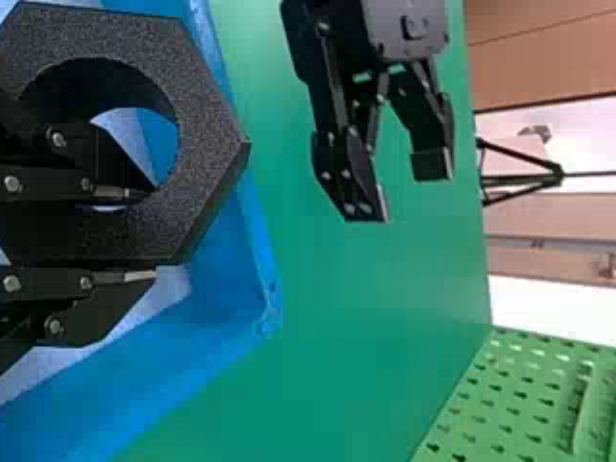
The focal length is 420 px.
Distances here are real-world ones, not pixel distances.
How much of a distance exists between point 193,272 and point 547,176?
108.9 cm

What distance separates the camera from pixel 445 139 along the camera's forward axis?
0.257 meters

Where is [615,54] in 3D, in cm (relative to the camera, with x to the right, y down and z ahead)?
(155.5, -89.4, 203.5)

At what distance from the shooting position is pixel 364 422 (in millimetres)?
622

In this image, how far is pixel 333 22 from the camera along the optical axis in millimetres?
186

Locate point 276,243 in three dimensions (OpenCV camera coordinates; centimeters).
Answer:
(-3.5, 1.4, 46.8)

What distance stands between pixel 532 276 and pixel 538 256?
16.2 centimetres

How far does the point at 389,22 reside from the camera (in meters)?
0.190

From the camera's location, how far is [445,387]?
0.834 metres

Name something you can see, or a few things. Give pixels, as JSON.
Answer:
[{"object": "black stand", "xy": [538, 174]}]

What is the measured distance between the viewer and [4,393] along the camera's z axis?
0.921 ft

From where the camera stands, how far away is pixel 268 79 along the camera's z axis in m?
0.449

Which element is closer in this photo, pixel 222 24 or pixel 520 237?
pixel 222 24

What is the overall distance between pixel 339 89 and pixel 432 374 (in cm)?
71.8

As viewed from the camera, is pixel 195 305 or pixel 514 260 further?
pixel 514 260

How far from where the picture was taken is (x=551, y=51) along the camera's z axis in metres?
2.195

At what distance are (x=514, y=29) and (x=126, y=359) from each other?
2645 millimetres

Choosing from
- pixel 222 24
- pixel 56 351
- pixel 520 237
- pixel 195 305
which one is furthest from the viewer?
pixel 520 237
